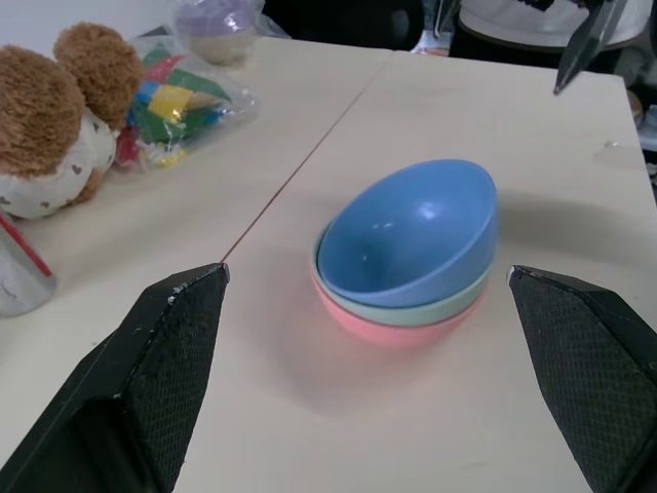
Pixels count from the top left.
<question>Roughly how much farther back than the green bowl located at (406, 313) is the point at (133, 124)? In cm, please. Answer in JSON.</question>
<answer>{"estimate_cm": 21.7}</answer>
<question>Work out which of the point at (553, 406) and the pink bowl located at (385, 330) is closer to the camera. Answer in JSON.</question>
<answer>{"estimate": "point at (553, 406)"}</answer>
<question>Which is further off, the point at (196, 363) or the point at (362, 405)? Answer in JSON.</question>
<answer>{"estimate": "point at (362, 405)"}</answer>
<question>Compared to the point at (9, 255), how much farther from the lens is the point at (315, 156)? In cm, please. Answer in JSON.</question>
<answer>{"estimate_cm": 18.4}</answer>
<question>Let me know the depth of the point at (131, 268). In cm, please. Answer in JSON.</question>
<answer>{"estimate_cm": 34.9}</answer>
